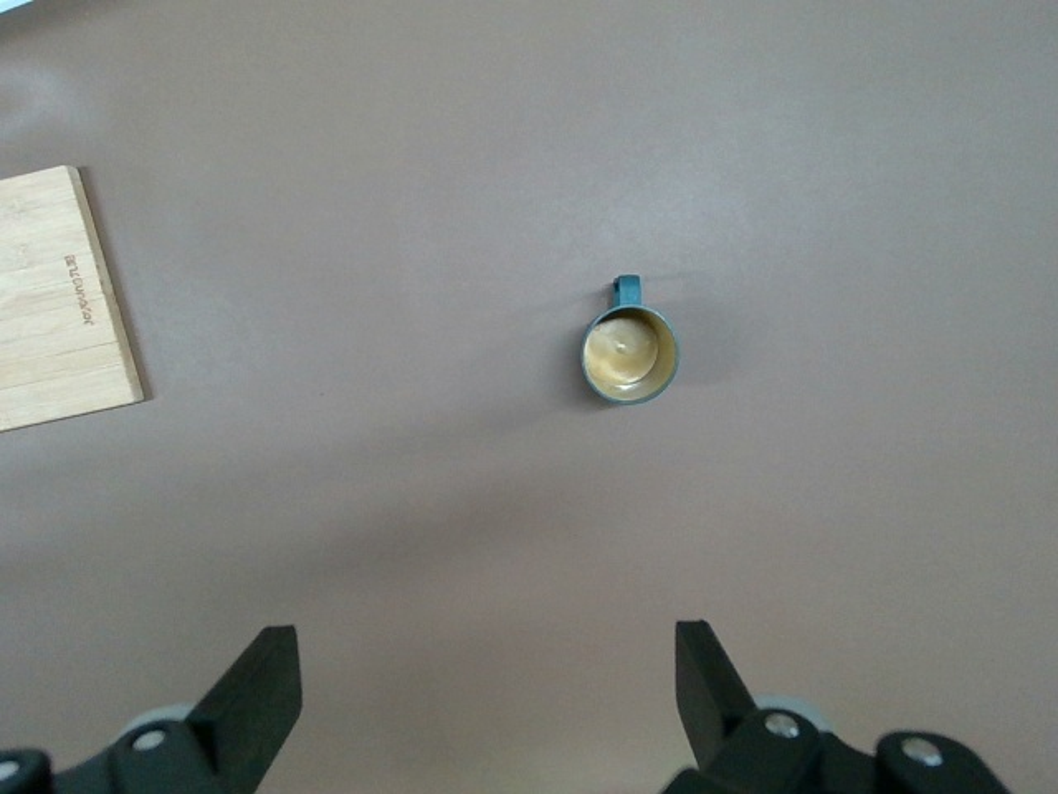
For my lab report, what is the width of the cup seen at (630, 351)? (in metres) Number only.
0.089

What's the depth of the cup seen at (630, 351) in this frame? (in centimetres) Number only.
62.1

